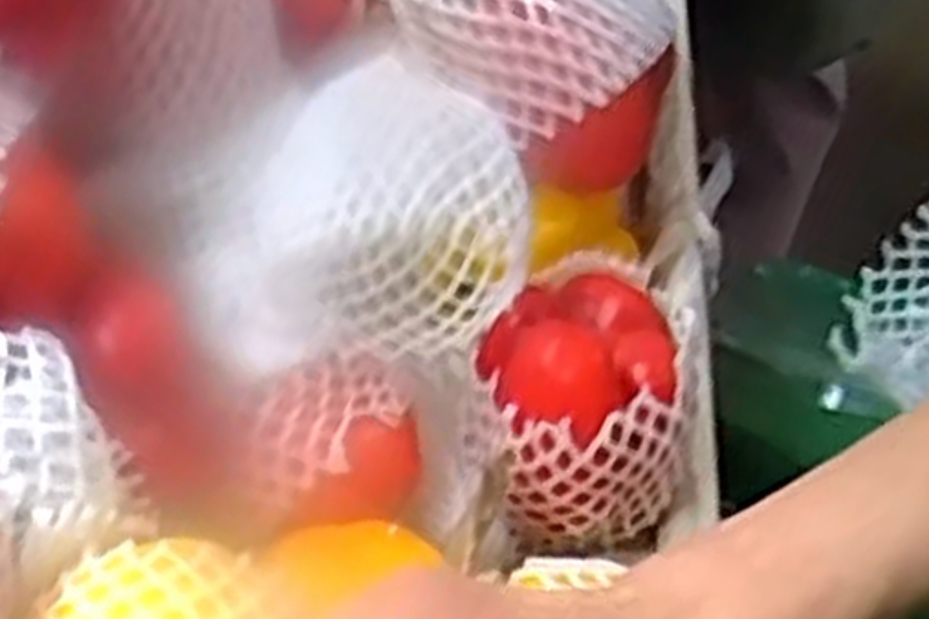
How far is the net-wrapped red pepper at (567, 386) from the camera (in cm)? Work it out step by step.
Edge pixels: (578, 260), (578, 551)
Physical size ≈ 10.9 cm
Apparent size = 551 - 260 = 291 px
Focal length ≈ 1390 px
Depth = focal length * physical size / apparent size = 1390 * 10.9 / 291 = 52.1 cm
